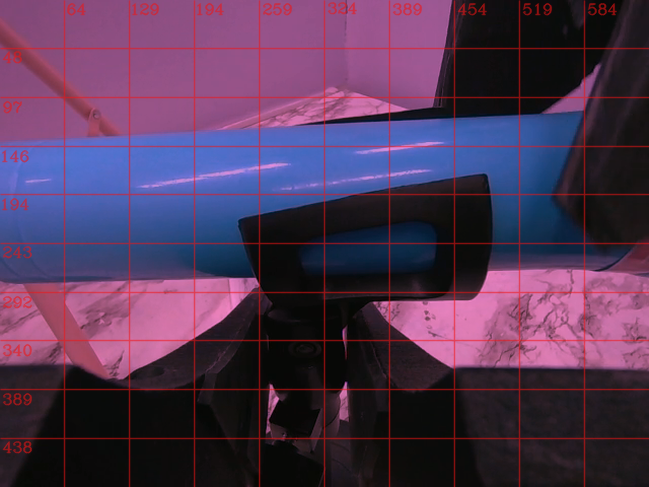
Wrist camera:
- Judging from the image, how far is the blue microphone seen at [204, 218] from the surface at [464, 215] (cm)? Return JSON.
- {"estimate_cm": 4.7}
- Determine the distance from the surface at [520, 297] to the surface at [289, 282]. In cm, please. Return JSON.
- {"estimate_cm": 34.7}
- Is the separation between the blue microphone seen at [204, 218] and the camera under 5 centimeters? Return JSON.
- {"estimate": false}
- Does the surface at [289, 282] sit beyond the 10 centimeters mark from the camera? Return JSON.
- {"estimate": false}
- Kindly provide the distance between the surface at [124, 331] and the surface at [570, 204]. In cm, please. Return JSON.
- {"estimate_cm": 35.7}
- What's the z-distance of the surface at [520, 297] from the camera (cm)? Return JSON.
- {"estimate_cm": 36.8}
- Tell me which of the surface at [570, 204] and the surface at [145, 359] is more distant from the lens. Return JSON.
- {"estimate": "surface at [145, 359]"}
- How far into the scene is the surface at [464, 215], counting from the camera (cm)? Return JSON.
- {"estimate_cm": 7.0}
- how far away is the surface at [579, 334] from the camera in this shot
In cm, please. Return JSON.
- {"estimate_cm": 33.4}
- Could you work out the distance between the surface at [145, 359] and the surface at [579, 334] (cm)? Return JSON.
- {"estimate_cm": 36.1}
